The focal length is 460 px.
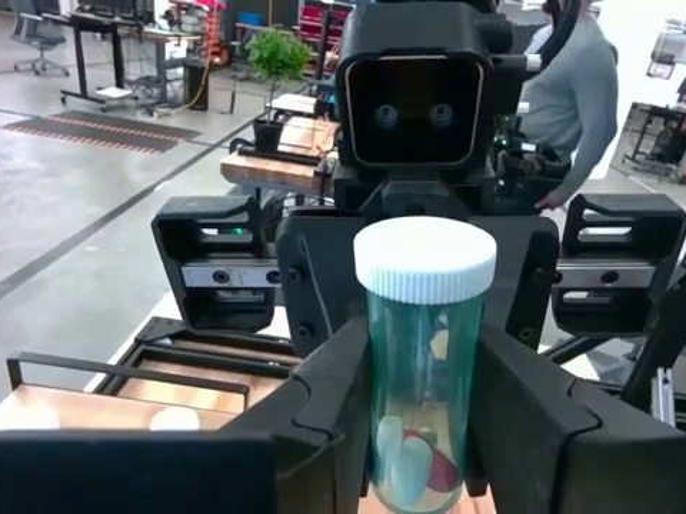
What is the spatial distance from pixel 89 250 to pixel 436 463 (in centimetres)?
297.7

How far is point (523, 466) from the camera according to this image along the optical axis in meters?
0.069

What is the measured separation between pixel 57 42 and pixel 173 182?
316.0 centimetres

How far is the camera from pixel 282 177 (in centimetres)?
161.5

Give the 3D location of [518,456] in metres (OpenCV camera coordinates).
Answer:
(0.028, 0.032, 0.072)

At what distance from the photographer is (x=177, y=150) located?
4402 millimetres

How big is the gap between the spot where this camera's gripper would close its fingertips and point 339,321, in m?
0.043

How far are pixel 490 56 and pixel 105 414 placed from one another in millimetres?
412

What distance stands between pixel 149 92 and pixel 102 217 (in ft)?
9.978

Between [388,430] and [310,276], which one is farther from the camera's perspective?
[310,276]

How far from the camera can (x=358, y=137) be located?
6.21 inches

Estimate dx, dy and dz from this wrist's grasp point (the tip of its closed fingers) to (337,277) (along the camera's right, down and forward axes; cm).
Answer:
(-2.1, -1.3, 3.8)

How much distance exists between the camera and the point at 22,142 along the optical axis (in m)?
4.074

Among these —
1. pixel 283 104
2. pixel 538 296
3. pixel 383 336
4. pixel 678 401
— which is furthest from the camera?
pixel 283 104

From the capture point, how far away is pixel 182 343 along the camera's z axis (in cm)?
70.8

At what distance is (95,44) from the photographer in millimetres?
5824

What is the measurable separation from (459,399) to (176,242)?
125mm

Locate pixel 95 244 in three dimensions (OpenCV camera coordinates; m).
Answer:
(-1.409, -0.069, 2.763)

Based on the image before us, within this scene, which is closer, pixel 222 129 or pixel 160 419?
pixel 160 419

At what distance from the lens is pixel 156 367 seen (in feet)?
2.216

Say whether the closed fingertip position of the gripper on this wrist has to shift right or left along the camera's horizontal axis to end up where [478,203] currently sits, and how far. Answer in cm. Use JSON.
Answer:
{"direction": "right", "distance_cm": 3.0}

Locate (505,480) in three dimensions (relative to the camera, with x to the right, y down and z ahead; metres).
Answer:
(0.028, 0.039, 0.077)

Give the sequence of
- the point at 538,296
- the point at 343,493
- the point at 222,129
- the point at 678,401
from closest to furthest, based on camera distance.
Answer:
the point at 343,493 → the point at 538,296 → the point at 678,401 → the point at 222,129

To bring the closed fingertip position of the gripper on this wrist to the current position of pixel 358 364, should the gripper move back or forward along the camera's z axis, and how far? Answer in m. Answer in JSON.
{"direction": "back", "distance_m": 0.028}

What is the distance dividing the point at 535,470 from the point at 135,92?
20.368ft

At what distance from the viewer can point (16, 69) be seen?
19.104ft

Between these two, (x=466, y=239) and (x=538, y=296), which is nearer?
(x=466, y=239)
